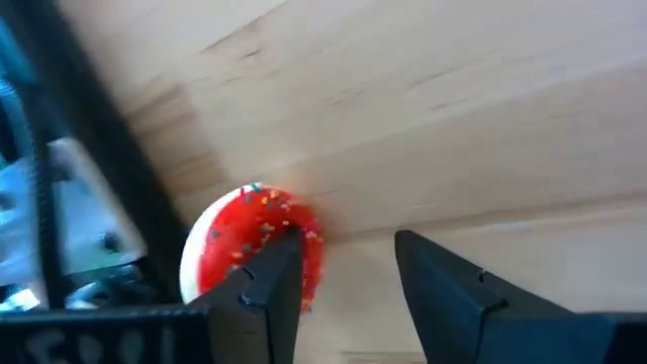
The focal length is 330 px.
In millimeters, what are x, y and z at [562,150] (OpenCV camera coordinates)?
(57, -8, 78)

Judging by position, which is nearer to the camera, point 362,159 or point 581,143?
point 581,143

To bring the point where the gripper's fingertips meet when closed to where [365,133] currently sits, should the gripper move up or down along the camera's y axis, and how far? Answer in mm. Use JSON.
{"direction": "up", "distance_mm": 33}

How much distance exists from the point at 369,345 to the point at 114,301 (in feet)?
0.340

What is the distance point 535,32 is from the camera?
7.0 cm

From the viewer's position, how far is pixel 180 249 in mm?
136

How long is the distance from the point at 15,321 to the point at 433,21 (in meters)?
0.088

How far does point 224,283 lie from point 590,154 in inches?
3.45

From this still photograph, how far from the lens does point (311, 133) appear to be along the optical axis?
0.099 m

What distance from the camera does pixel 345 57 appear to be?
0.086 m

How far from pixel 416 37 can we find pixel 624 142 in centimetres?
5.2

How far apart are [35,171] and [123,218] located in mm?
33

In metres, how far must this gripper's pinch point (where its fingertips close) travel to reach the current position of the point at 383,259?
0.011

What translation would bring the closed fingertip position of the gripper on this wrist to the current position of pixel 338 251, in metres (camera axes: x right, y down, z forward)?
(-0.006, 0.004, 0.006)

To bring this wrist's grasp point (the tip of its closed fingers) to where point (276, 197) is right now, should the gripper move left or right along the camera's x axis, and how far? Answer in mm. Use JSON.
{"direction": "left", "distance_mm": 25}

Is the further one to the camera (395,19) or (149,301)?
(149,301)

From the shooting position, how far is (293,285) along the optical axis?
0.264 ft

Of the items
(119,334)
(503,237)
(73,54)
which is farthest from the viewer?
(73,54)

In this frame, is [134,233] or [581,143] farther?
[134,233]

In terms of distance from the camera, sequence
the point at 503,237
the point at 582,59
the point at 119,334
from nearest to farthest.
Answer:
the point at 119,334 → the point at 582,59 → the point at 503,237

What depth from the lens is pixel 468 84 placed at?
0.258ft

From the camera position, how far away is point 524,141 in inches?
3.14

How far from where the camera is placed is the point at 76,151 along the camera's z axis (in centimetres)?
11.3

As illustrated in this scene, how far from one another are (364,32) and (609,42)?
2.03 inches

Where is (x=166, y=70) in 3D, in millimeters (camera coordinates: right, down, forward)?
(-53, -38, 107)

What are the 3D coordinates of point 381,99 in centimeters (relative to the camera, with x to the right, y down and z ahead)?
(1.5, -2.3, 8.7)

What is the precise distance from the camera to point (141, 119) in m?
0.120
